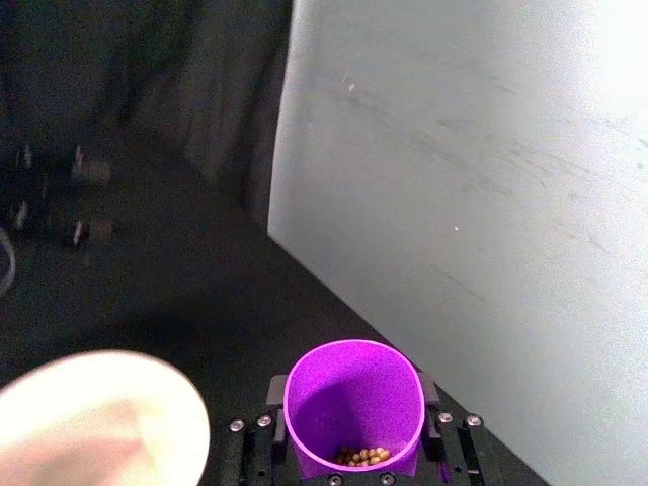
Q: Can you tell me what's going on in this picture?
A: A black gripper holds a bright purple cup with small tan pieces inside, over a dark surface beside a scuffed grey panel, with a blurry pale round object at the lower left.
Q: The point at x=289, y=82 is how far from the camera? I need it in millimetres. Number only.
A: 914
Q: Please compute the straight-line distance between the point at x=92, y=426 and the point at x=353, y=406. I need it in millimetres. Number only.
A: 225
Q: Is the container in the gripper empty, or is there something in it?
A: It isn't empty; some small, round, tan pieces are visible inside.
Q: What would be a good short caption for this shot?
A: Gripper holding a purple cup of small beads or grains
Q: what depth is the point at x=92, y=426 at
I need it in millimetres. Number only.
A: 287
Q: Report the depth value at the point at x=353, y=406. I need it in millimetres. Number only.
A: 170
